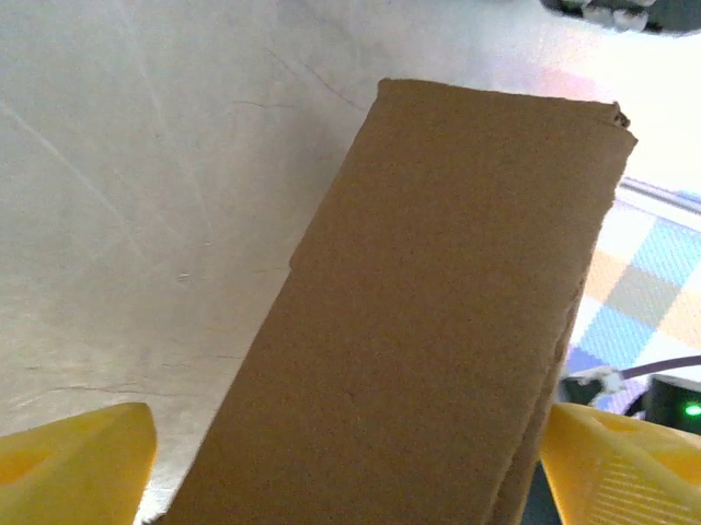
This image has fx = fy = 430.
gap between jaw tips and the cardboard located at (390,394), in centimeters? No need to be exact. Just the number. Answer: 2
